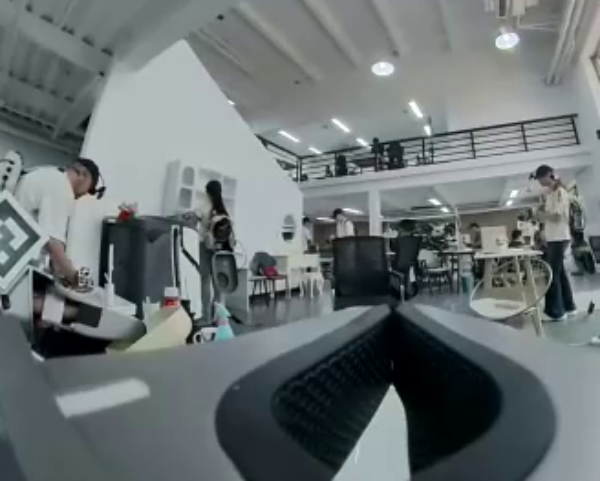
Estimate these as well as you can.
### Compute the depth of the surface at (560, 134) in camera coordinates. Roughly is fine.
approximately 12 ft

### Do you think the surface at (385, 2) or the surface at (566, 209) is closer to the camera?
the surface at (566, 209)

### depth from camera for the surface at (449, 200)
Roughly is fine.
approximately 22 ft

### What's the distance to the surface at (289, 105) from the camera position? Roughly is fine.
approximately 25 ft

